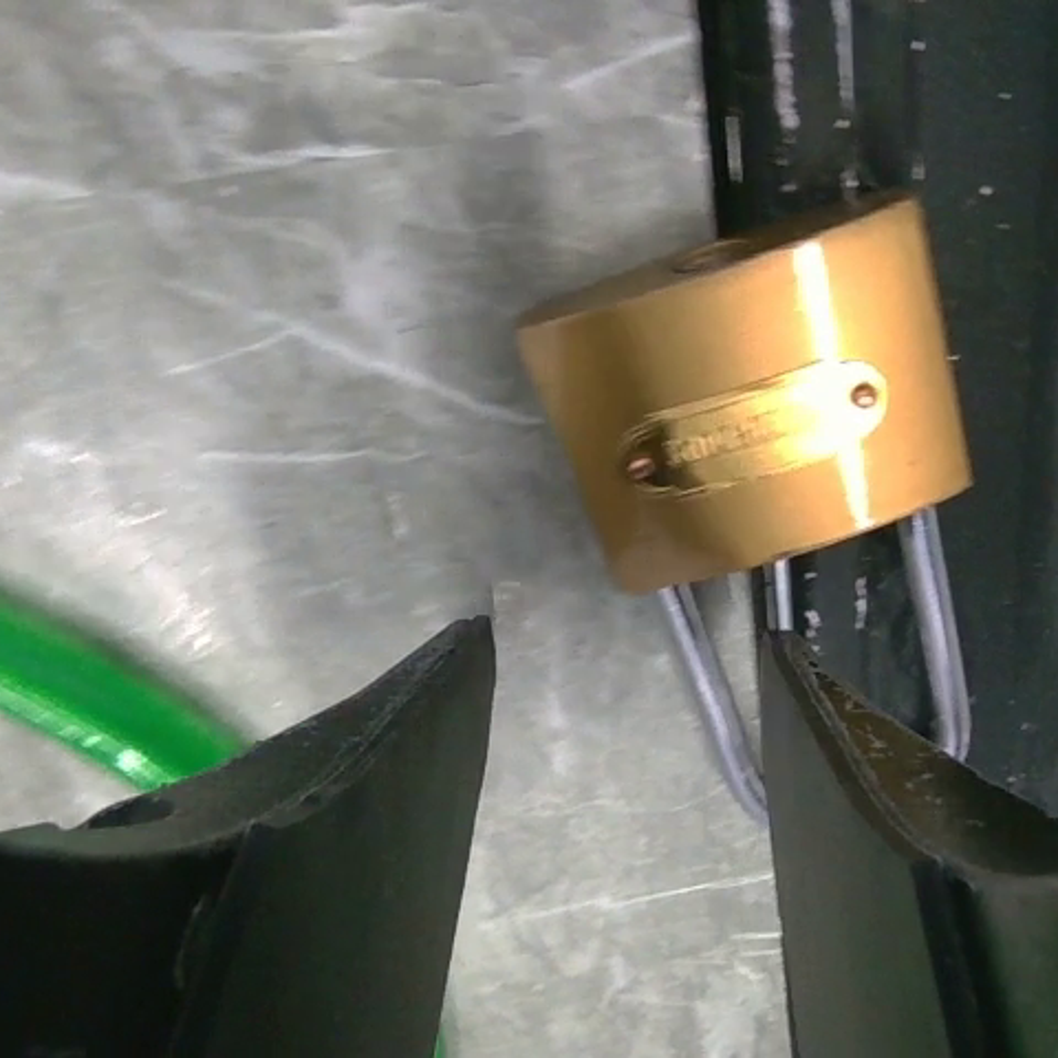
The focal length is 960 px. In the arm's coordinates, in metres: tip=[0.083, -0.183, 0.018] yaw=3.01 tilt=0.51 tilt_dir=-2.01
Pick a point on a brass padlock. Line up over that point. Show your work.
Brass padlock: pixel (746, 391)
Spot straight below the gripper: (619, 606)
Offset right in the picture ≈ 0.016 m
Offset up in the picture ≈ 0.042 m
Picture right, in the arm's axes = (cos(yaw), sin(yaw)) = (cos(3.01), sin(3.01)) = (-0.991, 0.131)
Picture up, in the arm's axes = (-sin(yaw), cos(yaw)) = (-0.131, -0.991)
Move = offset right × picture right + offset up × picture up = 0.016 × (-0.991, 0.131) + 0.042 × (-0.131, -0.991) = (-0.021, -0.040) m
Goal = tip + move = (0.083, -0.183) + (-0.021, -0.040) = (0.062, -0.223) m
Distance to move = √((-0.021)² + (-0.040)²) = 0.045 m
Already lined up (within 0.02 m)? 0.045 ≥ 0.02, so no
